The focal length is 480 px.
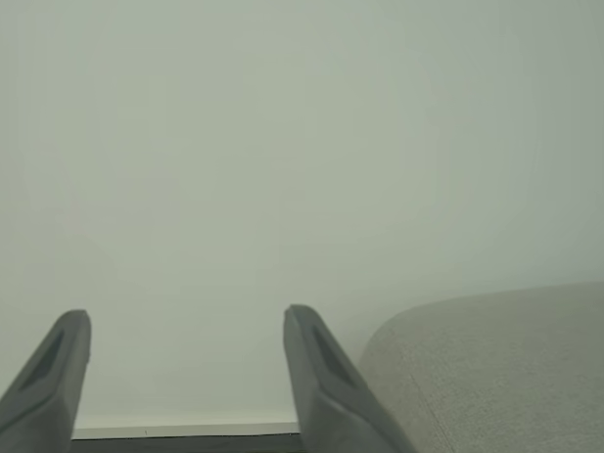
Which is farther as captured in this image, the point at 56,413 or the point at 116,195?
the point at 116,195

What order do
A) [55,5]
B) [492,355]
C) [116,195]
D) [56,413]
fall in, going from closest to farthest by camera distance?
[56,413] < [492,355] < [55,5] < [116,195]

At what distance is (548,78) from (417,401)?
39.8 centimetres

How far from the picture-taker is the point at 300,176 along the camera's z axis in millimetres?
627

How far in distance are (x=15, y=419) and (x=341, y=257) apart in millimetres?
611

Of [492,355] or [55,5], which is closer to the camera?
[492,355]

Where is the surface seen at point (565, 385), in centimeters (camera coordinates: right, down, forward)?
(18.5, 11.5, 39.0)

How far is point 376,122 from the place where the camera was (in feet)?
2.015

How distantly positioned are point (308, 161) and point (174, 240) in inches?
7.84

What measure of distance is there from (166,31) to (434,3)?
0.284 metres

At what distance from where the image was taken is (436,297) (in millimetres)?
707

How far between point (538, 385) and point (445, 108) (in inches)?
13.16

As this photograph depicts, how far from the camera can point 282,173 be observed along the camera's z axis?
2.045 ft

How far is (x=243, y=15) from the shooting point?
0.554m

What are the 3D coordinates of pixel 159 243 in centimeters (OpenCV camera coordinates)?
(-19.1, 2.0, 63.6)

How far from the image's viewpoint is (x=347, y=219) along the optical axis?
0.654 metres

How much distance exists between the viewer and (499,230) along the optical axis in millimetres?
680

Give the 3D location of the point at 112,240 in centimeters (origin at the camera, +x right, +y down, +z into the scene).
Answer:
(-25.6, 1.6, 62.7)

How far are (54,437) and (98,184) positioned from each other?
0.576m

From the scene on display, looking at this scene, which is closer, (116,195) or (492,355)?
(492,355)

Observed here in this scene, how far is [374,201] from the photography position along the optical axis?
64.9 cm

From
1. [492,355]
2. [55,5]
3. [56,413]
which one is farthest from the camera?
[55,5]

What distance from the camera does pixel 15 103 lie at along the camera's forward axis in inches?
21.68
